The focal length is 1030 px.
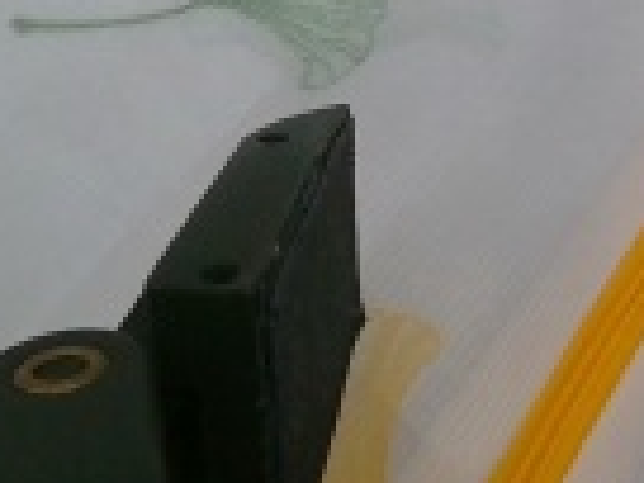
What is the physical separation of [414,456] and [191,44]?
7.5 cm

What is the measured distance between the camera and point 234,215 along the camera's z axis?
0.089 m

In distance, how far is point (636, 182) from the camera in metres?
0.179

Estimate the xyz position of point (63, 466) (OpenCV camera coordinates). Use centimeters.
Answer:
(-1.5, 1.3, 6.7)

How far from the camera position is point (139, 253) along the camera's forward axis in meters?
0.161

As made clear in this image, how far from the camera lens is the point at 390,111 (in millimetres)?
175

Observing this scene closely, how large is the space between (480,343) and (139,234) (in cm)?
5.5

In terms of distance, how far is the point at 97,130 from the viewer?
0.165 m

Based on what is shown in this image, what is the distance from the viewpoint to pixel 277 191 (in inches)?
3.63

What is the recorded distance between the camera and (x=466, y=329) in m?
0.165

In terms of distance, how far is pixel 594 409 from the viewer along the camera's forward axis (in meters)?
0.164

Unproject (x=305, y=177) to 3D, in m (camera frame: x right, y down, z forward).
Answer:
(-0.001, -0.006, 0.095)

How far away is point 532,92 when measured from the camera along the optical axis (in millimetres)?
181

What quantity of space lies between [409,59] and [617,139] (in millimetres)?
41

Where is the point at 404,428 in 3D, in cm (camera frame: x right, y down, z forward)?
(1.3, 2.8, 15.9)

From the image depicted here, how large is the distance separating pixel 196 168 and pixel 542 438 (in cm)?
6.9
